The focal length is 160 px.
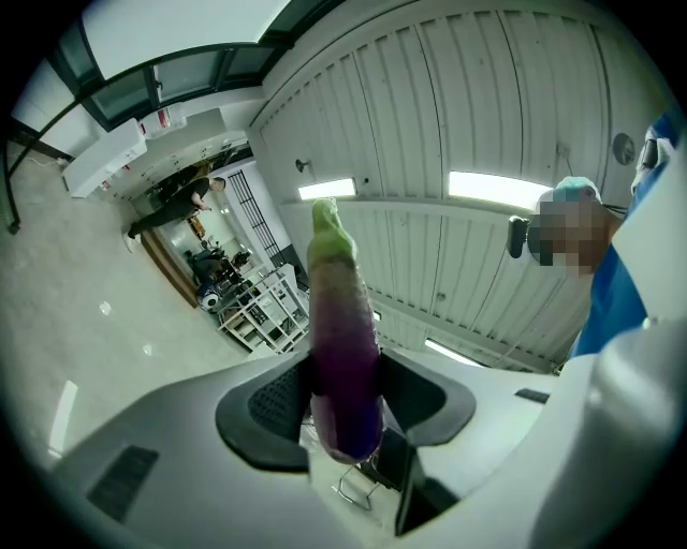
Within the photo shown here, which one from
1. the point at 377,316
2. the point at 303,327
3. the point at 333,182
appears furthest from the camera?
the point at 303,327

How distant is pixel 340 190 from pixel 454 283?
1.951 m

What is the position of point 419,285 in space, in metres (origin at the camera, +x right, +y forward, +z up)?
(1.162, 2.497, -0.221)

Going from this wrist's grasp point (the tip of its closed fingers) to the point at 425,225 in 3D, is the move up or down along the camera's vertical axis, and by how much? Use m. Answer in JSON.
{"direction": "up", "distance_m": 0.621}

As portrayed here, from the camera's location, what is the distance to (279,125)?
2.233 metres

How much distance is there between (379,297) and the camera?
10.881 ft

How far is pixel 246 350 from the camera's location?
3.479m

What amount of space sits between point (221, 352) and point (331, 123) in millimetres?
4146

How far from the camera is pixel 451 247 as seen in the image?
1.759 m

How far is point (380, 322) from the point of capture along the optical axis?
13.653 feet

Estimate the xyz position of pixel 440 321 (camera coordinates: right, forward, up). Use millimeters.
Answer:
(1629, 2552, -858)

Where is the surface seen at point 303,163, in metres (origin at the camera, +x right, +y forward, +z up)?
(-0.627, 2.039, 1.559)

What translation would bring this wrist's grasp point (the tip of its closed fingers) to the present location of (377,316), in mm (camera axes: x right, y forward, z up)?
(614, 3146, -871)

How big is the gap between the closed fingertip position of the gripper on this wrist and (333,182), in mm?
2133

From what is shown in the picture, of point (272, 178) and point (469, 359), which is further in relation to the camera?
point (272, 178)

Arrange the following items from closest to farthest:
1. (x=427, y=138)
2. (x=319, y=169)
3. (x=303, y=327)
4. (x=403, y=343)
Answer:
(x=427, y=138) → (x=319, y=169) → (x=403, y=343) → (x=303, y=327)

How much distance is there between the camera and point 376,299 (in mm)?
3306

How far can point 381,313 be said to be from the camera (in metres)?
3.808

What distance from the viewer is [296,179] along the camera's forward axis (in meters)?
2.909

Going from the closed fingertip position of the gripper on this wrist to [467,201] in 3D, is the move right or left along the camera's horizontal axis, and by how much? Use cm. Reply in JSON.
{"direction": "right", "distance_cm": 116.8}

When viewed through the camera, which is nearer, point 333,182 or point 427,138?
point 427,138

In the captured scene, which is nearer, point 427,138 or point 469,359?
point 427,138

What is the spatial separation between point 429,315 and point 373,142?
2.811 m

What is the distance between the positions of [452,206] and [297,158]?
2.633m

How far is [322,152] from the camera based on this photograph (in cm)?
211.9

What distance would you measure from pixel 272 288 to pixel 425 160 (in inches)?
143.77

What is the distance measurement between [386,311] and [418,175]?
284.3cm
